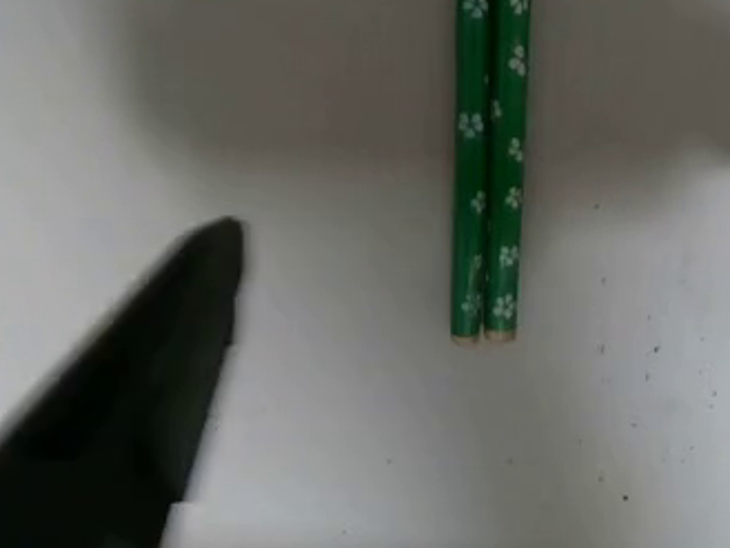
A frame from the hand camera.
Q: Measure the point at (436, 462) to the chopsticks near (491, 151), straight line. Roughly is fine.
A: 8 cm
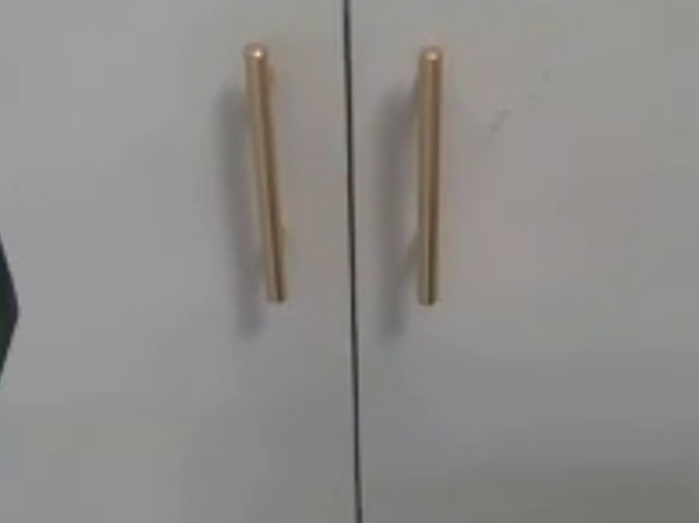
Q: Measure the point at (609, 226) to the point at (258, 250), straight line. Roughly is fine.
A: 18 cm
